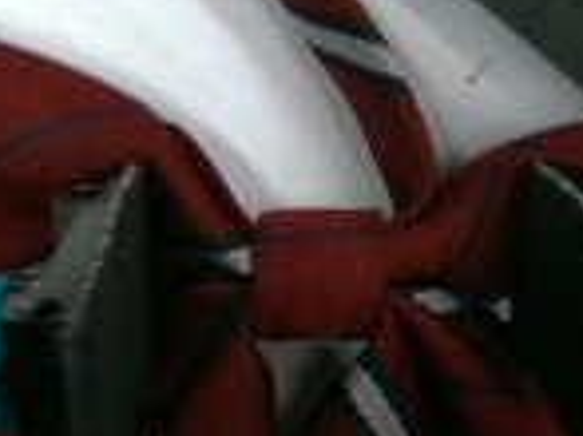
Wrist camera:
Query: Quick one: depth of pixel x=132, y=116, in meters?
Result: 0.092 m
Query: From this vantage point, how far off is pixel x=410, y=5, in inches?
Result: 4.7 in
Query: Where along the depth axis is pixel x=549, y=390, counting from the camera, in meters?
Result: 0.087 m
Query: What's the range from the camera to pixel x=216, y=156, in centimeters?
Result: 11.7 cm
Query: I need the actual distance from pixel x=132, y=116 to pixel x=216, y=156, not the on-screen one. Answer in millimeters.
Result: 26 mm
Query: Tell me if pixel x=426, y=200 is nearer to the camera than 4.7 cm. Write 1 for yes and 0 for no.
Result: 0
